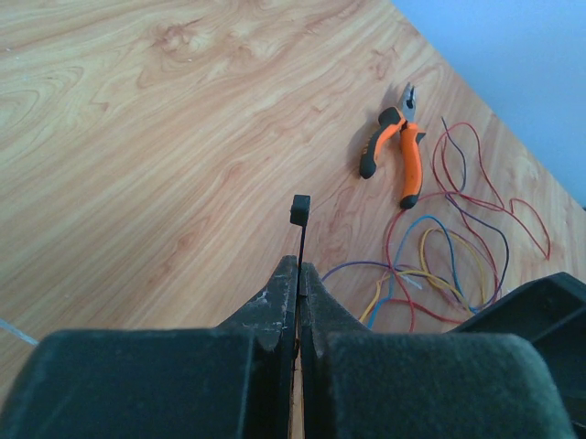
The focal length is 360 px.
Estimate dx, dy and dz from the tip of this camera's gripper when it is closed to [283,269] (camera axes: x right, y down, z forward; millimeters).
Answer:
(-5, -2, -20)

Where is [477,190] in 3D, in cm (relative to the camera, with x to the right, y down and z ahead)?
(20.3, -3.7, 40.3)

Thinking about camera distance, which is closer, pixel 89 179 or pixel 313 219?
pixel 89 179

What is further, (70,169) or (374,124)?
(374,124)

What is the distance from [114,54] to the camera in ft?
0.753

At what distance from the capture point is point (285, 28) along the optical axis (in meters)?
0.340

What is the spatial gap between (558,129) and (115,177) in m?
0.648

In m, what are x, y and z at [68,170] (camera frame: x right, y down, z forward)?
(-0.121, -0.027, 0.186)

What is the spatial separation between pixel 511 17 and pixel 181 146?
528 mm

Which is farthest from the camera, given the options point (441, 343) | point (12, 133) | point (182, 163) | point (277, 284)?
point (182, 163)

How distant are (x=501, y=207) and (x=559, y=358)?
1.025 ft

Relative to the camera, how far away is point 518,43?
0.518m

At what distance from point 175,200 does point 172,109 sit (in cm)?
6.8

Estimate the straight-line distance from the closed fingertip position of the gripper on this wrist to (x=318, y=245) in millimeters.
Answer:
104

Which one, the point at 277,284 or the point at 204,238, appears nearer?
the point at 277,284

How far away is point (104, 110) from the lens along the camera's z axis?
0.210m

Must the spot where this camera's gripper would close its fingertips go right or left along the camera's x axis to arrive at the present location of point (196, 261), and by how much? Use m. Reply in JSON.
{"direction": "left", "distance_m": 0.057}

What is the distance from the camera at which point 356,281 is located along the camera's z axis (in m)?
0.257

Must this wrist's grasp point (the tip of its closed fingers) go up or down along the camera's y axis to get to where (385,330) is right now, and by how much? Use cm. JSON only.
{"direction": "down", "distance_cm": 5.8}

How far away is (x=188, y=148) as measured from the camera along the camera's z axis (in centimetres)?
22.9

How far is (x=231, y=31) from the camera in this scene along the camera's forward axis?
11.73 inches

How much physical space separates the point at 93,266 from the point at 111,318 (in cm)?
2.7

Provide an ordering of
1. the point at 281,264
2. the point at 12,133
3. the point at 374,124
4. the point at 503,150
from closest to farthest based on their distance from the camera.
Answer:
the point at 281,264 < the point at 12,133 < the point at 374,124 < the point at 503,150

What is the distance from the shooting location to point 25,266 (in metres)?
0.160

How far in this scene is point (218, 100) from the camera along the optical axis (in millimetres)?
260

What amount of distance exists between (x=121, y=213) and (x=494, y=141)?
482 mm

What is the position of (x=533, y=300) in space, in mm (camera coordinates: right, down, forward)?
(110, 36, 165)
